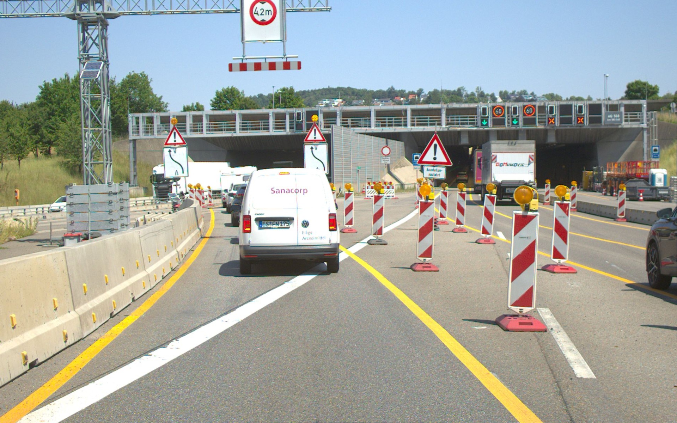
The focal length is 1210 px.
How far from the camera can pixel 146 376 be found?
977cm

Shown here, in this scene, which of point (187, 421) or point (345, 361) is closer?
point (187, 421)

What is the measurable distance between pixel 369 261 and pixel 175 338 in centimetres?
1204

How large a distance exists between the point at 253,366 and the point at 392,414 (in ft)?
7.86

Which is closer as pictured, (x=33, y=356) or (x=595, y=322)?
(x=33, y=356)

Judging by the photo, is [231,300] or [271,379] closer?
[271,379]

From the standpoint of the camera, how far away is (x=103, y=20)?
32420 mm

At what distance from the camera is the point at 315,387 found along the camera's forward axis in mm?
9221

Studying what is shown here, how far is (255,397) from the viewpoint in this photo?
8737 millimetres

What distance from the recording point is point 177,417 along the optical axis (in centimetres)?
805

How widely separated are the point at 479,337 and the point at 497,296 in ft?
14.5

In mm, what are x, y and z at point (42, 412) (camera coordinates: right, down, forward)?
(-1987, 1381, 8163)

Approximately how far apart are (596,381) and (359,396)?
6.81ft

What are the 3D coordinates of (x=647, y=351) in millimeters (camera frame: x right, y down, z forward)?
(2912, 1344, 11284)

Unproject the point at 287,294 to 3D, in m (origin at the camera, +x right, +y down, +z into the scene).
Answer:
(-0.69, 1.21, 16.97)

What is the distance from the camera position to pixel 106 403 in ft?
28.0

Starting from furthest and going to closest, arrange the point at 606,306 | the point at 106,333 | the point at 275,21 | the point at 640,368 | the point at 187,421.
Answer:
the point at 275,21, the point at 606,306, the point at 106,333, the point at 640,368, the point at 187,421

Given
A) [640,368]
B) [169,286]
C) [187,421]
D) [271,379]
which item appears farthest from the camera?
[169,286]

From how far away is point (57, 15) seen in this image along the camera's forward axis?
33.2m

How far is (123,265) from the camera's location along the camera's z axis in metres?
15.0

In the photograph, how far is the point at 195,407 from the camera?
8349 mm

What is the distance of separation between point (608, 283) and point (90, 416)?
41.8ft

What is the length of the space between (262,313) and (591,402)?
6407 mm
